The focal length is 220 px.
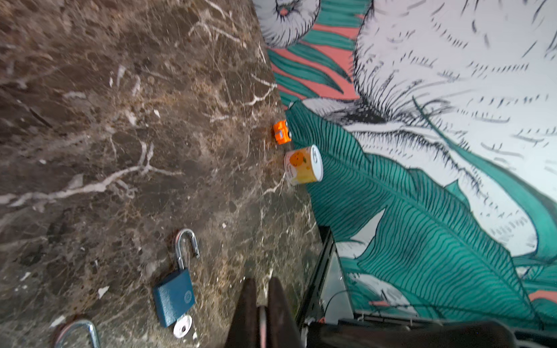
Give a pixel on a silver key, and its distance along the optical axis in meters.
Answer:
[182, 325], 0.224 meters

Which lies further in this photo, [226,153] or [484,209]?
[484,209]

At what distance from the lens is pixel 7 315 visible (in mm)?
128

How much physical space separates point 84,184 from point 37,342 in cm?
10.0

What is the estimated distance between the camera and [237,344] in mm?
63

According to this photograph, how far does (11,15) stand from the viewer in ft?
0.468

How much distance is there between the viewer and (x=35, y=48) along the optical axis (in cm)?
15.2

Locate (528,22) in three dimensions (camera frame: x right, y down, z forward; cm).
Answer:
(44.1, -25.2, 42.3)

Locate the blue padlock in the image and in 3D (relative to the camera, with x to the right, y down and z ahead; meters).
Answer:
[174,295], at (-0.099, 0.107, 0.212)

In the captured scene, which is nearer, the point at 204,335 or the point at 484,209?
the point at 204,335

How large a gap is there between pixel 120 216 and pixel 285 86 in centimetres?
53.1

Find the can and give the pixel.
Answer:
[304,164]

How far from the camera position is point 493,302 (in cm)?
59.9

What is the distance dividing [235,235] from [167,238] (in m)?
0.109

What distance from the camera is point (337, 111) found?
0.593 m

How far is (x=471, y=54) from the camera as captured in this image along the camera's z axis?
1.521 feet

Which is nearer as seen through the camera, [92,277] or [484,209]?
[92,277]

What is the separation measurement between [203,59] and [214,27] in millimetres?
77

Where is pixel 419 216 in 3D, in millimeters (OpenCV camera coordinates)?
(346, 97, 597)

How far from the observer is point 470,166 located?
0.524 meters
